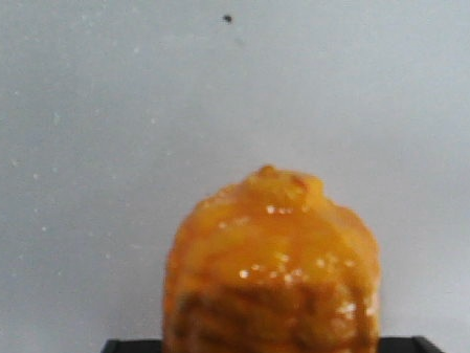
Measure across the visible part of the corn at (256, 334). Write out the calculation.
Actual size ~ 3.9 cm
Edges: (163, 334), (378, 334)
Apparent size = 378 - 163 = 215 px
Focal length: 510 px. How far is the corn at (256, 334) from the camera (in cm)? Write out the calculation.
Distance = focal length * actual size / apparent size = 510 * 3.9 / 215 = 9.3 cm
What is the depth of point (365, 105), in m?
0.12
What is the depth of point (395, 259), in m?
0.13
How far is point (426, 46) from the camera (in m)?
0.11
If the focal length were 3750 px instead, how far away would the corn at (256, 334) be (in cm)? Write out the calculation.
Distance = focal length * actual size / apparent size = 3750 * 3.9 / 215 = 68.0 cm
